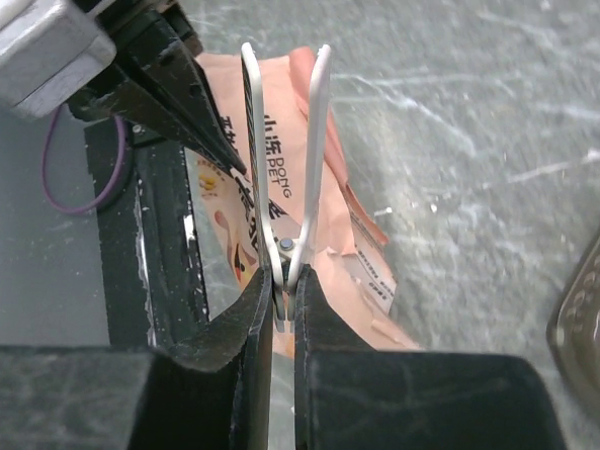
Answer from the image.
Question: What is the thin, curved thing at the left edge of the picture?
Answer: A purple cable or cord

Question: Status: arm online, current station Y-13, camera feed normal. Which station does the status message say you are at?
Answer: The status message says the current station is Y-13.

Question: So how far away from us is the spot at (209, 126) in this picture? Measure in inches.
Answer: 9.6 in

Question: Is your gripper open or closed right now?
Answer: The gripper looks nearly closed, with its fingers meeting near the base but spread slightly apart at the tips.

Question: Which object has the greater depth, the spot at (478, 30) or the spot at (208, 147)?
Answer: the spot at (478, 30)

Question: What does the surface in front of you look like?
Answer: It is a grey, marble-patterned surface with pale veins.

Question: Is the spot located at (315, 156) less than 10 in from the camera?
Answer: yes

